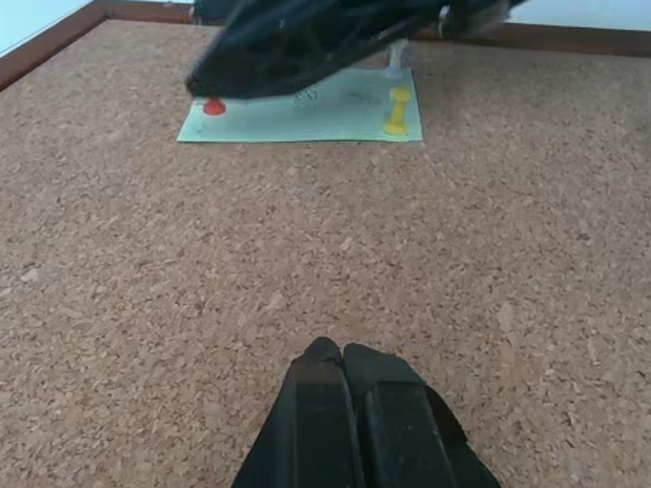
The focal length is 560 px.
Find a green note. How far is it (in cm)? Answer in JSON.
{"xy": [349, 106], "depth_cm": 18.5}
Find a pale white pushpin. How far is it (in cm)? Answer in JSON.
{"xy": [397, 70], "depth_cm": 20.0}
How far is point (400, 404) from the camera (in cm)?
7.5
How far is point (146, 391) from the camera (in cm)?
11.0
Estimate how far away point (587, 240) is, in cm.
13.4
